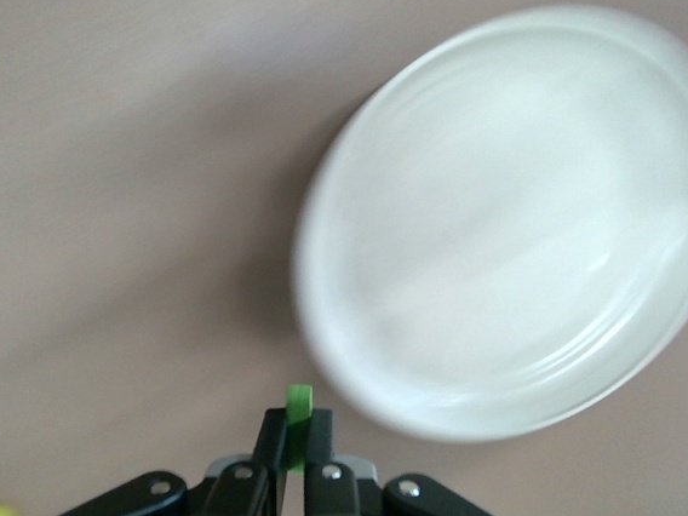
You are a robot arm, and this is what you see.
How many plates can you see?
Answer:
I can see one plate.
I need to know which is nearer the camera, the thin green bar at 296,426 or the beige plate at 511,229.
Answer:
the thin green bar
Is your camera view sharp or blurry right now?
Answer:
Rather blurry.
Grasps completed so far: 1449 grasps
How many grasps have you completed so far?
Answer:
1449 grasps.
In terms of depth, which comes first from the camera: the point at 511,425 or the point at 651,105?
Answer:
The point at 651,105 is in front.
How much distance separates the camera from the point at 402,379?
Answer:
23.8 cm or so.
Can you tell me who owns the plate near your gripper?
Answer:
I can't tell who owns the plate from what I see.
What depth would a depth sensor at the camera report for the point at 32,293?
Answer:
Maybe 20.8 cm.
